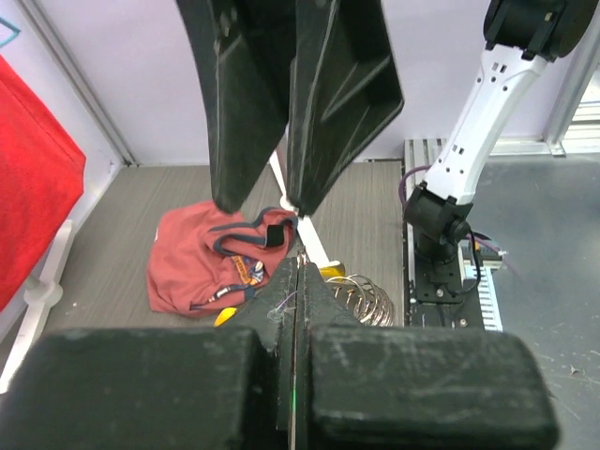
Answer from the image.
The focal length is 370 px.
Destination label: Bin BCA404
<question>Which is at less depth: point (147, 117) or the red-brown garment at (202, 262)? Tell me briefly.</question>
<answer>The red-brown garment at (202, 262), by the look of it.</answer>
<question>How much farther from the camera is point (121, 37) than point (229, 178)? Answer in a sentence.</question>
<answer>Depth difference is 22.9 inches.</answer>
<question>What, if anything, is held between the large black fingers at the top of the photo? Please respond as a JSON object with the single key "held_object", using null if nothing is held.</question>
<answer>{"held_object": null}</answer>
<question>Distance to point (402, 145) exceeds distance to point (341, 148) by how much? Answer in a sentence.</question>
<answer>My estimate is 26.8 inches.</answer>
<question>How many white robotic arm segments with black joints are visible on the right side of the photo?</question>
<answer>There is one white robotic arm segment with black joints on the right side.</answer>
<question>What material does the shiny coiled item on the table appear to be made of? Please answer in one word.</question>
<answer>Metal</answer>
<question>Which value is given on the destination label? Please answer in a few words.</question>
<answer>The value is BCA404.</answer>
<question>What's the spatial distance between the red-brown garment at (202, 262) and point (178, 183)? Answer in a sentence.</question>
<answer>I'd say 11.5 inches.</answer>
